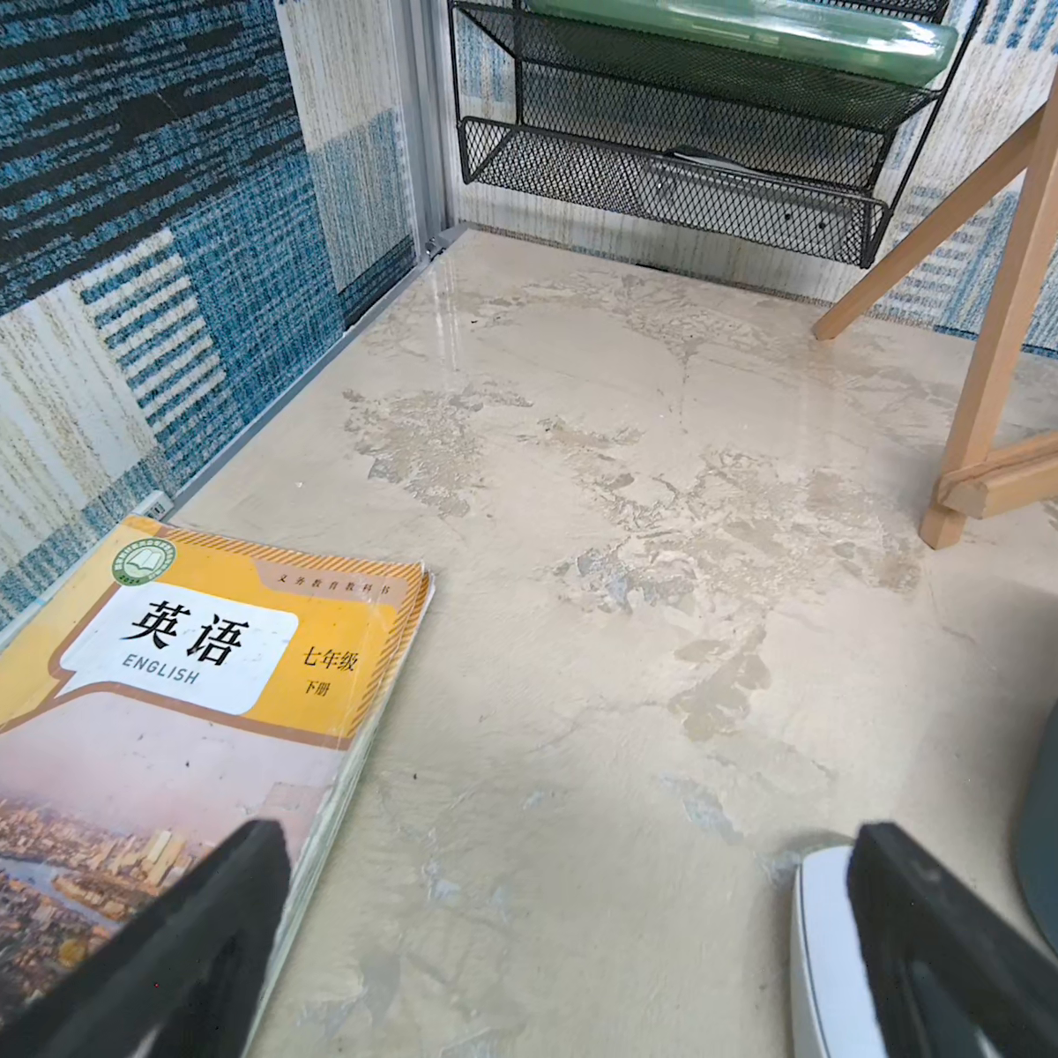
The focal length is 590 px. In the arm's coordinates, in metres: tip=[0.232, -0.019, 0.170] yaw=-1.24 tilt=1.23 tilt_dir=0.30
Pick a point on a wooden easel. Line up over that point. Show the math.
Wooden easel: at (987, 482)
Going straight down, the gripper lands at: (539, 991)
Offset right in the image ≈ 0.223 m
Offset up in the image ≈ 0.194 m
Image right, in the arm's axes = (cos(yaw), sin(yaw)) = (cos(-1.24), sin(-1.24)) = (0.325, -0.946)
Image up, in the arm's axes = (-sin(yaw), cos(yaw)) = (0.946, 0.325)
Move = offset right × image right + offset up × image up = 0.223 × (0.325, -0.946) + 0.194 × (0.946, 0.325) = (0.256, -0.148) m
New position = tip + move = (0.232, -0.019) + (0.256, -0.148) = (0.488, -0.167) m
Length of the move = √(0.256² + (-0.148)²) = 0.296 m
Lined up to begin with (within 0.02 m)? 0.296 ≥ 0.02, so no
